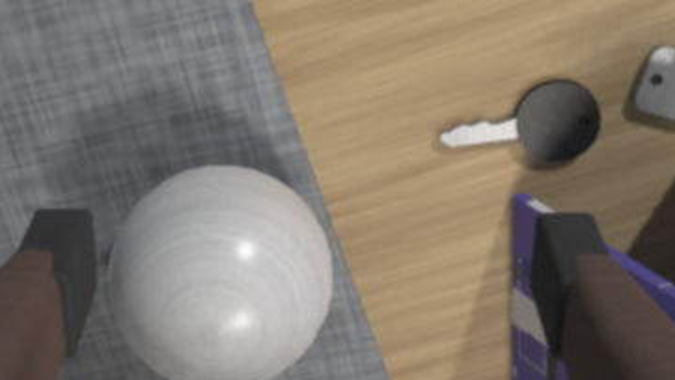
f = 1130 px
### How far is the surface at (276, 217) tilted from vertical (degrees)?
21

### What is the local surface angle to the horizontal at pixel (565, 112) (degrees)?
0

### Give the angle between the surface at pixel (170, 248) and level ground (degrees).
48

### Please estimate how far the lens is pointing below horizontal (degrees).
66

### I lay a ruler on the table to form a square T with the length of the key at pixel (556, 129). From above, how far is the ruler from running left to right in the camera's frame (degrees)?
64

